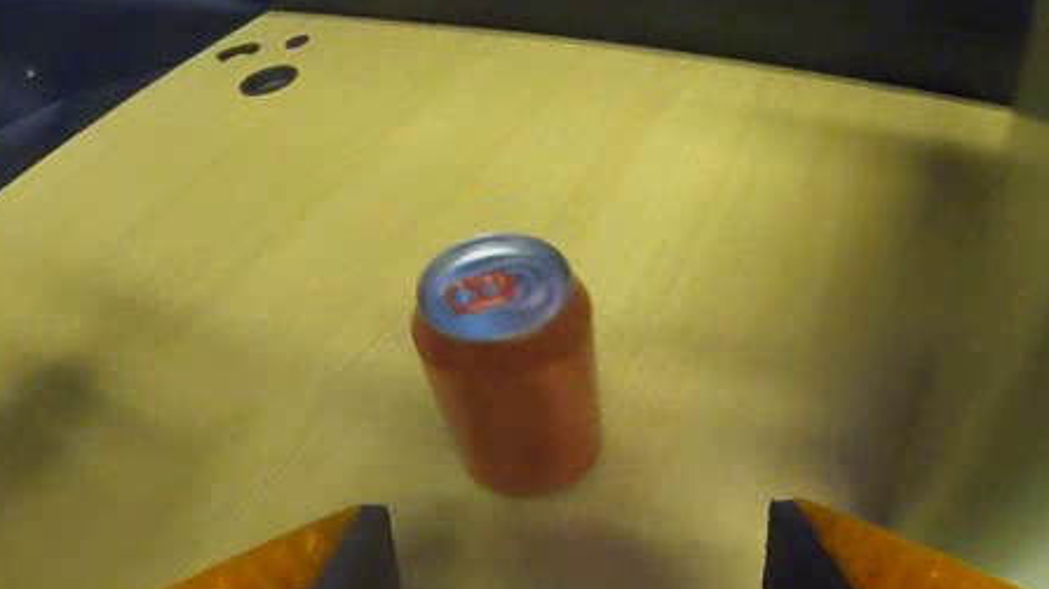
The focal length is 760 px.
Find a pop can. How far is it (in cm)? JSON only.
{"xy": [508, 362], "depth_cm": 22.8}
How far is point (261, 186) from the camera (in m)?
0.495
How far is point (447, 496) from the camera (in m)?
0.289
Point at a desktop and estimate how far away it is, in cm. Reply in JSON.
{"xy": [123, 348], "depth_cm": 37.7}
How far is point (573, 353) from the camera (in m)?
0.240
